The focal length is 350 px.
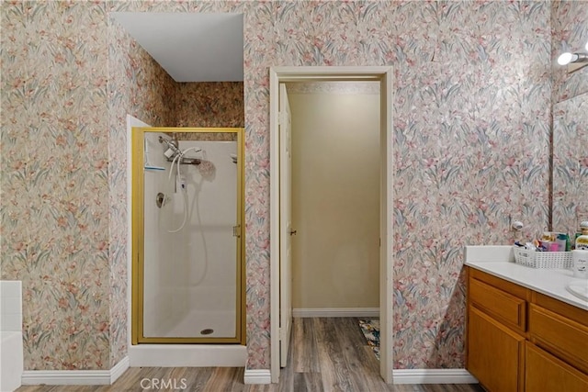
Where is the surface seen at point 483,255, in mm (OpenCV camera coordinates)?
(1227, 386, 2277)

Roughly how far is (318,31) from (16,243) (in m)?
2.40

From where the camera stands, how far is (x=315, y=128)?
3.59 m

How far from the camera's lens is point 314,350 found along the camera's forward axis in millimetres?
2832

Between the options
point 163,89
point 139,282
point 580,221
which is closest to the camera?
point 580,221

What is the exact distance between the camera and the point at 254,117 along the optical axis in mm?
2295

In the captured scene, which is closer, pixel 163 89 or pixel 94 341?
pixel 94 341

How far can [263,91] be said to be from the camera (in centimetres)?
229

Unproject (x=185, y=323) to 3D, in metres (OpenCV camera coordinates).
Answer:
(-0.85, 1.00, 2.76)

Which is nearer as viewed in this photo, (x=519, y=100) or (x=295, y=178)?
(x=519, y=100)

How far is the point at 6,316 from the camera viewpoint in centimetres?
231

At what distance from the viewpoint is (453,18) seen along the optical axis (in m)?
2.27

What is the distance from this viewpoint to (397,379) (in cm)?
230

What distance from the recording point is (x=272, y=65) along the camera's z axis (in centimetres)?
228

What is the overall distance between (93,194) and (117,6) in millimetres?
1228

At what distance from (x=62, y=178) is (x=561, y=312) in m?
2.85

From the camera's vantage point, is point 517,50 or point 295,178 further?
point 295,178

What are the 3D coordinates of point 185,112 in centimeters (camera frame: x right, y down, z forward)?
(-115, -88, 371)

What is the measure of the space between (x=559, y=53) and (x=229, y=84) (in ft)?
9.17

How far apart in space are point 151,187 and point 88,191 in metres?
0.48

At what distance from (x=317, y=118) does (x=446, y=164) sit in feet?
5.31

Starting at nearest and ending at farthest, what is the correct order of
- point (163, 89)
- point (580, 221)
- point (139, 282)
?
point (580, 221), point (139, 282), point (163, 89)

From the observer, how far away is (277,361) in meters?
2.31
